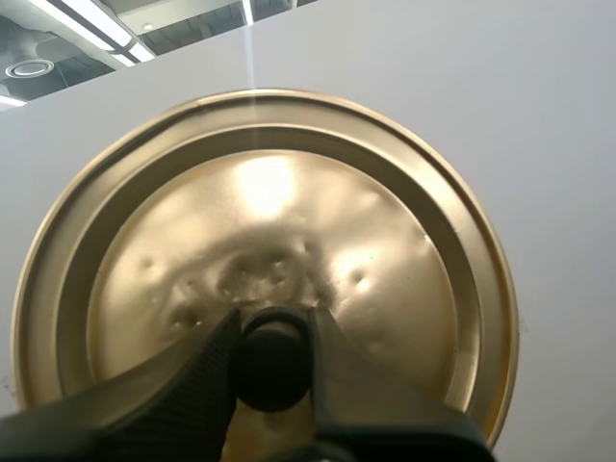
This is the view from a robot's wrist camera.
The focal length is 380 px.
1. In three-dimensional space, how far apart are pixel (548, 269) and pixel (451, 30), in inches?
8.0 in.
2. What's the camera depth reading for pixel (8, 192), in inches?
10.8 in.
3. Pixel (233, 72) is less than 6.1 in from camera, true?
No.
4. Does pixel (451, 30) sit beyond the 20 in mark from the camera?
No.
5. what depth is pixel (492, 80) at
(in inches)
11.6 in.
